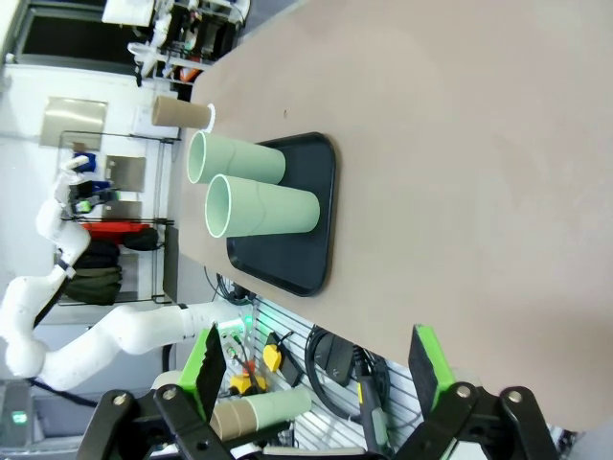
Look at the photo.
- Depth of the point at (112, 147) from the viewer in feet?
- 11.9 feet
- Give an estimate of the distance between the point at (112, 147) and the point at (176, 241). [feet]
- 4.7 feet
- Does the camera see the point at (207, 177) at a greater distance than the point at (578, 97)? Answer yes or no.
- Yes
